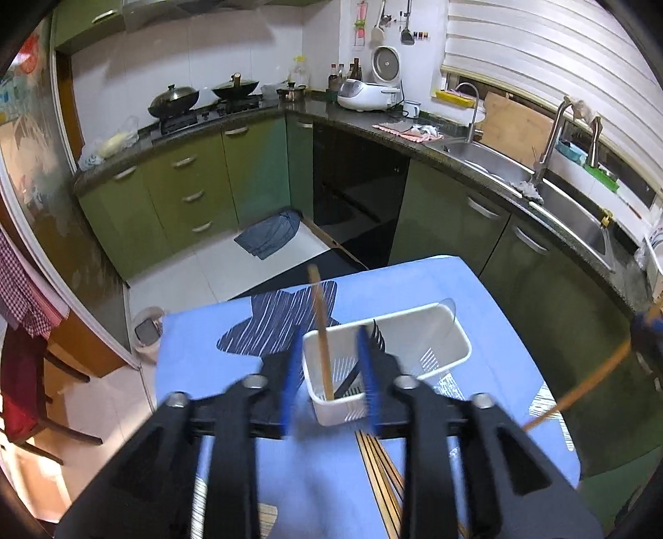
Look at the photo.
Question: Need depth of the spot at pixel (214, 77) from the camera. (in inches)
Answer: It's roughly 49.2 inches from the lens.

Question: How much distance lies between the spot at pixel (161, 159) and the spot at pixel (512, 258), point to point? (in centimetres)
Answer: 156.7 centimetres or so.

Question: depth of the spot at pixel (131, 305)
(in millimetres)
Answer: Around 1228 millimetres.

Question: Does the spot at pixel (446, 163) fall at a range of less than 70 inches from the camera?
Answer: Yes.

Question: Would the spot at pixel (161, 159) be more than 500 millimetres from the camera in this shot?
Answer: Yes.

